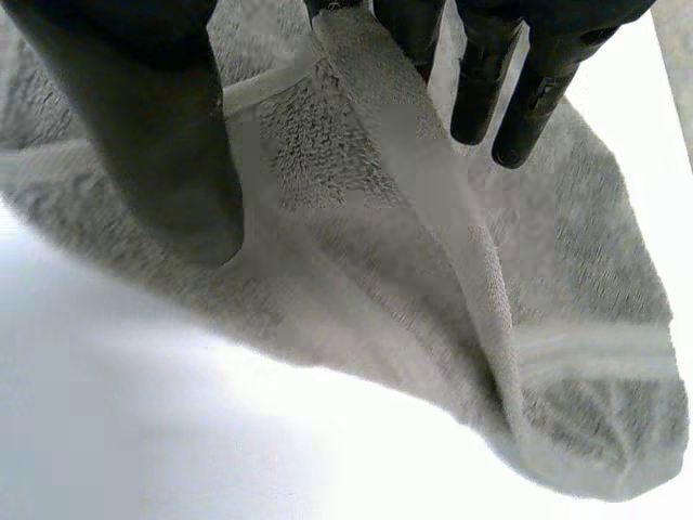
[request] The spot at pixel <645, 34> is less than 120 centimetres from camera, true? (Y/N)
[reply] Y
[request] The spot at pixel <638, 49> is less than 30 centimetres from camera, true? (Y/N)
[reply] N
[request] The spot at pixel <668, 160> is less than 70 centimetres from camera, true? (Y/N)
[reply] Y
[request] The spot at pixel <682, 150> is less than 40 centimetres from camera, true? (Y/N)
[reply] N
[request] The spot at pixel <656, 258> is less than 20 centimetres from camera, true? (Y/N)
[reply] N
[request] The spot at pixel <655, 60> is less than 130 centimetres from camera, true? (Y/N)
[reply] Y
